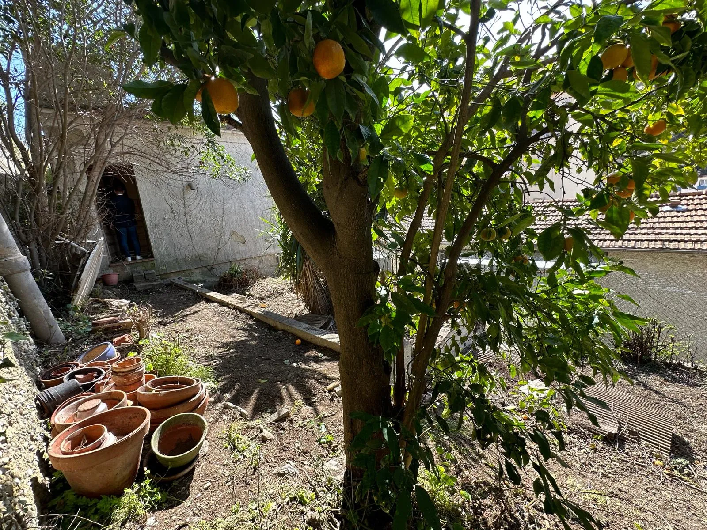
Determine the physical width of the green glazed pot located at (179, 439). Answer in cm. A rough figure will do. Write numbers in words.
twenty-two centimetres
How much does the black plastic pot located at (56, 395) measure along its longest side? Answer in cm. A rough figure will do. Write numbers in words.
twenty-three centimetres
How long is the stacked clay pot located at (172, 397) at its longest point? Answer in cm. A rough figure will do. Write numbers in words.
thirty-five centimetres
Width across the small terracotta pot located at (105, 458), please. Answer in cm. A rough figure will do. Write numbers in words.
forty-two centimetres
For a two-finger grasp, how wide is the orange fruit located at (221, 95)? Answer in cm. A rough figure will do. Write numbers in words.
eight centimetres
